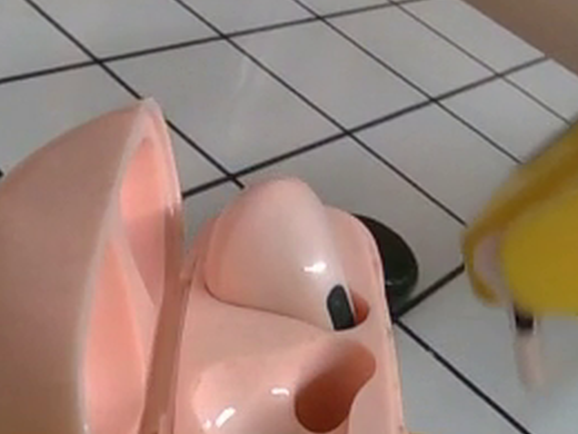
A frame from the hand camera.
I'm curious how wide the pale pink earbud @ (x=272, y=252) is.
Approximately 1.3cm
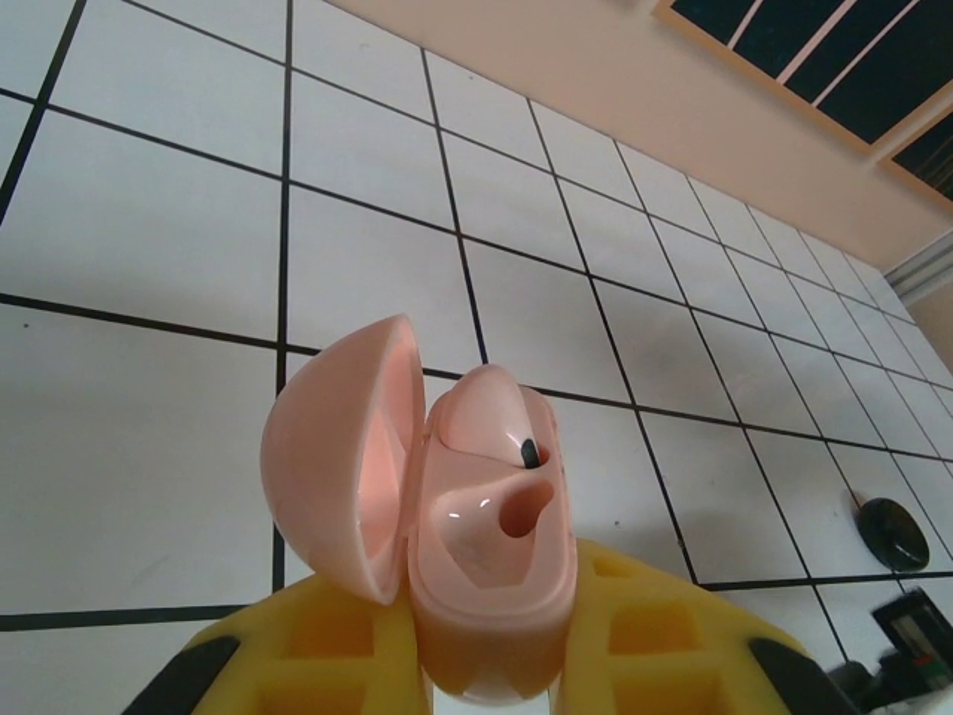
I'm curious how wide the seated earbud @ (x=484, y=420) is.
Approximately 1.4cm
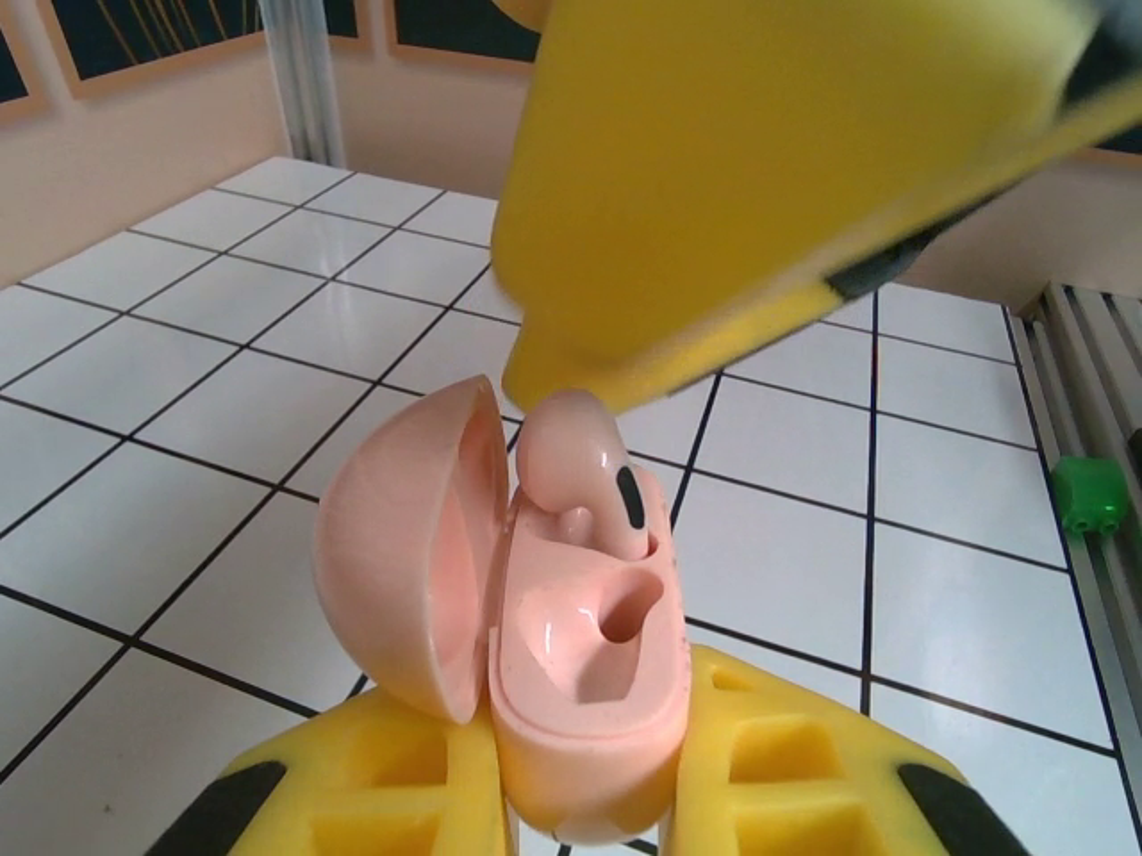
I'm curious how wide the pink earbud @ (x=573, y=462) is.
Approximately 1.2cm
